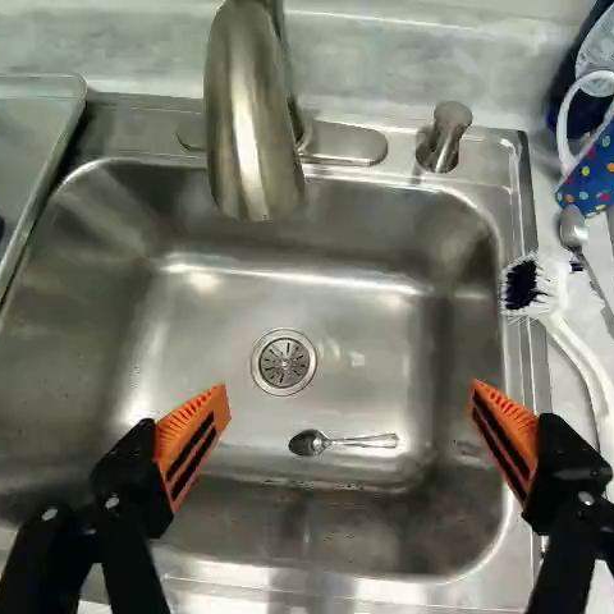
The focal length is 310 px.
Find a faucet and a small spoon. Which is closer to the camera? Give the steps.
Faucet: pixel (259, 133), depth ≈ 15.3 cm
Small spoon: pixel (310, 441), depth ≈ 48.1 cm
Depths: 15.3 < 48.1
Closer to the camera: faucet
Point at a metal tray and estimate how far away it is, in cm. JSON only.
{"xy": [5, 141], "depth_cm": 37.9}
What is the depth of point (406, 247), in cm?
47.8
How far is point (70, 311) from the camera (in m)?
0.394
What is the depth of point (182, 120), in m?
0.386
